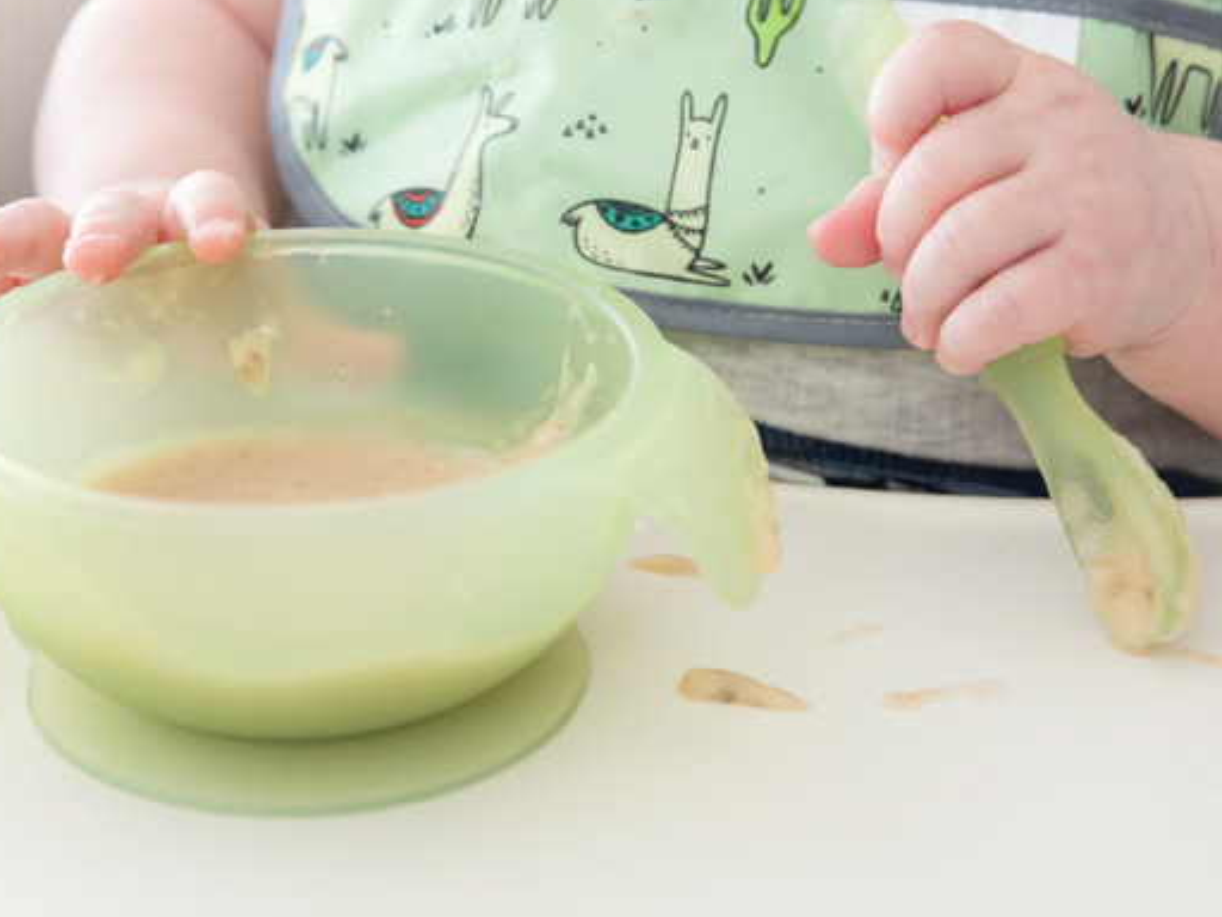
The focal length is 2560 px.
| the point at (x=822, y=89) to the green silicone bowl @ (x=325, y=562) depth separation (m) | 0.171 |
| closer: the green silicone spoon or the point at (x=886, y=889) | point at (x=886, y=889) |
| the bowl suction base depth value (m) | 0.434 |
| spatial distance the bowl suction base @ (x=311, y=762) to the green silicone spoon @ (x=1068, y=428) (m) | 0.158 |
| the point at (x=1077, y=610) camera range (m) | 0.488 |
| the point at (x=621, y=182) distance from viewpoint (m) | 0.587 |
